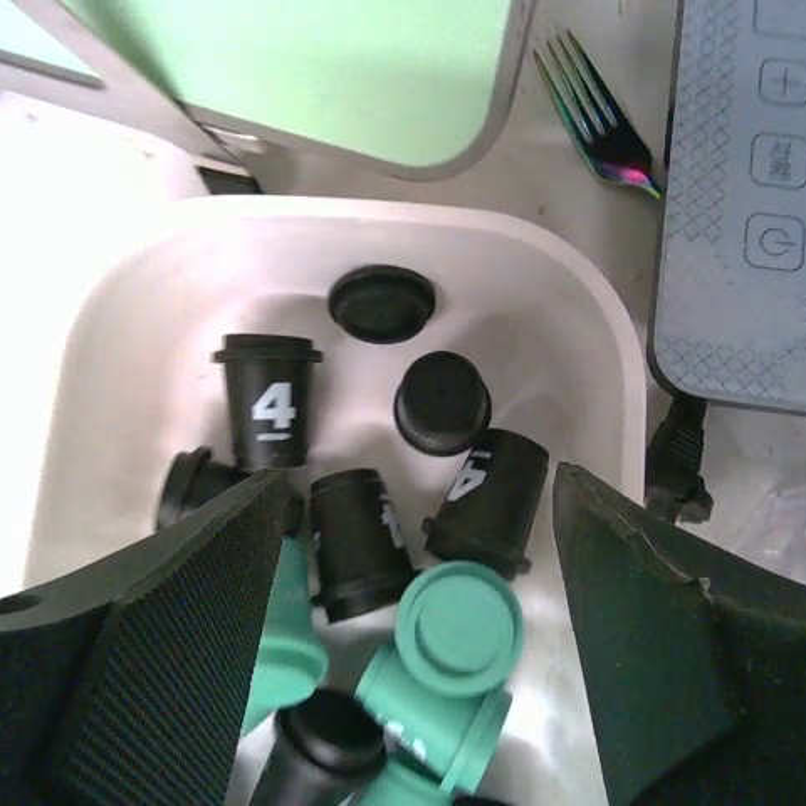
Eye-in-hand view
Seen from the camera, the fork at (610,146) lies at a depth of 242 mm.
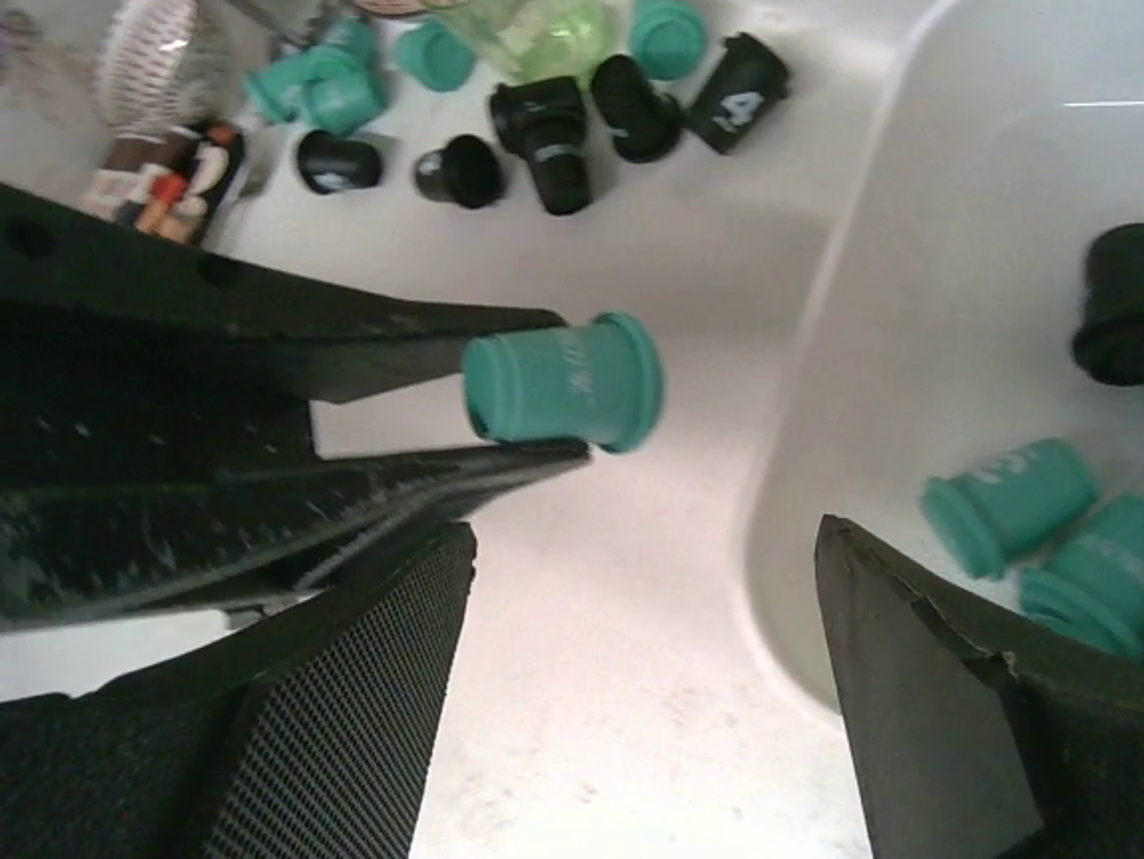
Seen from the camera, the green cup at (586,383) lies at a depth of 183 mm.
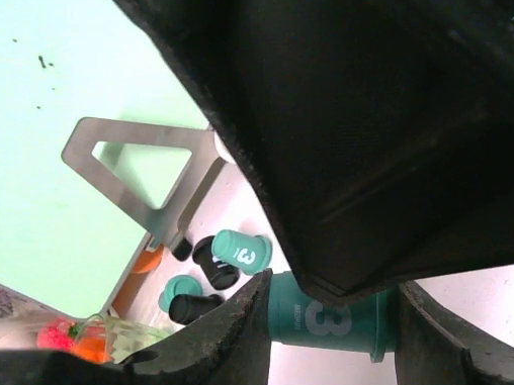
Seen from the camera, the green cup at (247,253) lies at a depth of 324 mm.
